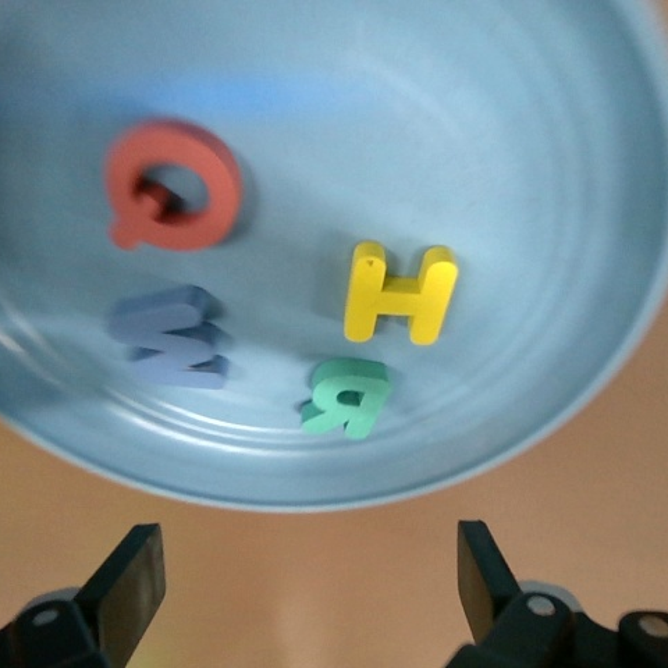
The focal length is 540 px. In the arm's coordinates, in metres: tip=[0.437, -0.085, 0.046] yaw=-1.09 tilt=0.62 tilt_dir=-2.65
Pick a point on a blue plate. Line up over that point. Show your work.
Blue plate: pixel (508, 132)
Where the gripper would land: (314, 435)
Gap right in the picture: about 0.049 m
Gap up in the picture: about 0.105 m
Picture right, in the arm's axes = (cos(yaw), sin(yaw)) = (cos(-1.09), sin(-1.09)) = (0.462, -0.887)
Picture up, in the arm's axes = (-sin(yaw), cos(yaw)) = (0.887, 0.462)
Move = gap right * picture right + gap up * picture up = 0.049 * (0.462, -0.887) + 0.105 * (0.887, 0.462) = (0.116, 0.005) m
Target = tip + move = (0.437, -0.085) + (0.116, 0.005) = (0.553, -0.080) m
Length of the move = sqrt(0.116^2 + 0.005^2) = 0.116 m
Lined up already (within 0.02 m)? 0.116 >= 0.02, so no
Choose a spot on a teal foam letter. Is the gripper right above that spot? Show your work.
Teal foam letter: pixel (351, 388)
Where the gripper would land: (314, 435)
Gap right in the picture: about 0.013 m
Gap up in the picture: about 0.021 m
Picture right, in the arm's axes = (cos(yaw), sin(yaw)) = (cos(-1.09), sin(-1.09)) = (0.462, -0.887)
Picture up, in the arm's axes = (-sin(yaw), cos(yaw)) = (0.887, 0.462)
Move = gap right * picture right + gap up * picture up = 0.013 * (0.462, -0.887) + 0.021 * (0.887, 0.462) = (0.025, -0.002) m
Target = tip + move = (0.437, -0.085) + (0.025, -0.002) = (0.462, -0.087) m
Length of the move = sqrt(0.025^2 + (-0.002)^2) = 0.025 m
Lined up (within 0.02 m)? 0.025 >= 0.02, so no
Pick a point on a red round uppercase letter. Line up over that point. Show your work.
Red round uppercase letter: pixel (146, 219)
Where the gripper would land: (314, 435)
Gap right in the picture: about -0.037 m
Gap up in the picture: about 0.086 m
Picture right, in the arm's axes = (cos(yaw), sin(yaw)) = (cos(-1.09), sin(-1.09)) = (0.462, -0.887)
Picture up, in the arm's axes = (-sin(yaw), cos(yaw)) = (0.887, 0.462)
Move = gap right * picture right + gap up * picture up = -0.037 * (0.462, -0.887) + 0.086 * (0.887, 0.462) = (0.059, 0.073) m
Target = tip + move = (0.437, -0.085) + (0.059, 0.073) = (0.496, -0.012) m
Length of the move = sqrt(0.059^2 + 0.073^2) = 0.094 m
Lined up already (within 0.02 m)? 0.094 >= 0.02, so no
